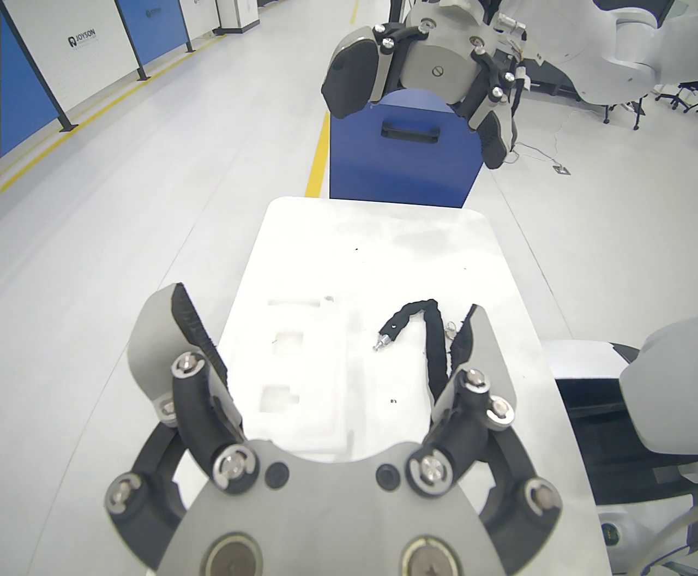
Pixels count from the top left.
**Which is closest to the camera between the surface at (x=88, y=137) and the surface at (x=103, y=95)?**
the surface at (x=88, y=137)

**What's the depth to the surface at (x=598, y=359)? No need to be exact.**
approx. 0.7 m

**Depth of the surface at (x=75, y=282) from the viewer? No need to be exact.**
approx. 1.3 m

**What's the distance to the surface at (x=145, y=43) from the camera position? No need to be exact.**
approx. 3.0 m

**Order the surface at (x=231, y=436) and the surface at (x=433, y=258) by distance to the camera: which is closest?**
the surface at (x=231, y=436)

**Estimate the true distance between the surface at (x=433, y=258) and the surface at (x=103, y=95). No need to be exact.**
approx. 4.1 m

